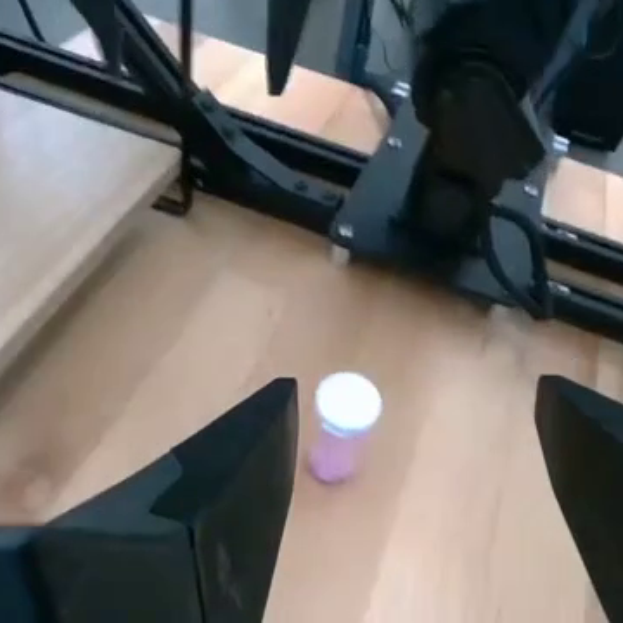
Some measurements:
[request] In the direction the gripper is pointing, how far off is the pinkish bottle located at (348, 397), in inches?
[reply] Approximately 4.3 inches
[request] From the wrist camera, does the pinkish bottle located at (348, 397) show up left or right of the gripper?
[reply] Left
